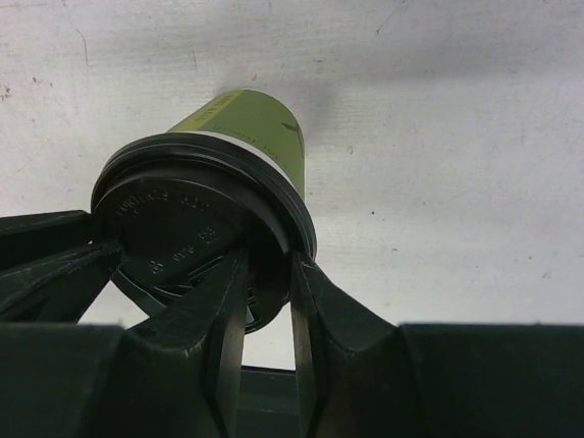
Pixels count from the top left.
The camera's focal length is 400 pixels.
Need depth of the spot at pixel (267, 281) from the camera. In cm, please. ~14.7 centimetres
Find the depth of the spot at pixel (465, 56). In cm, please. ~20.7 centimetres
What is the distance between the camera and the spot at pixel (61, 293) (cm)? ~12.2 centimetres
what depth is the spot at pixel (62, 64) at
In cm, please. ~23.7 centimetres
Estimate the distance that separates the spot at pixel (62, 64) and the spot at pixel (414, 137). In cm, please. ~21.7 centimetres
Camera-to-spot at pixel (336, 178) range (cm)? ~25.6 centimetres
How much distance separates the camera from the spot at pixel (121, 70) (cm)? ~23.4 centimetres
